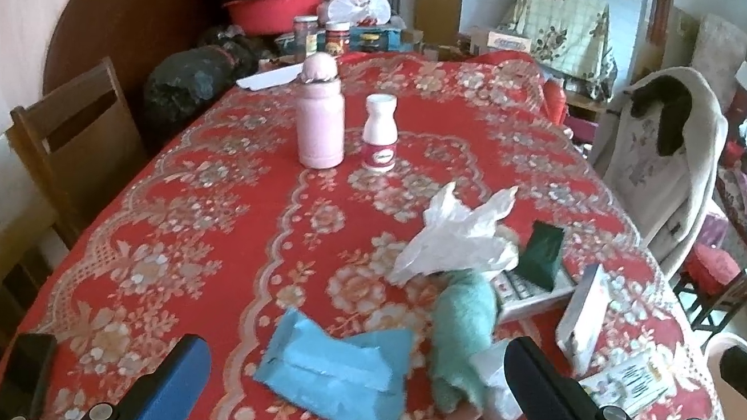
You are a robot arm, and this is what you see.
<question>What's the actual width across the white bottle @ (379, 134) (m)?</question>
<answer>0.049</answer>
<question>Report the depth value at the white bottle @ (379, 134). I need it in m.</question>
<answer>0.476</answer>
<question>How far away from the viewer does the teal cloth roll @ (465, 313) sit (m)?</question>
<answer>0.256</answer>
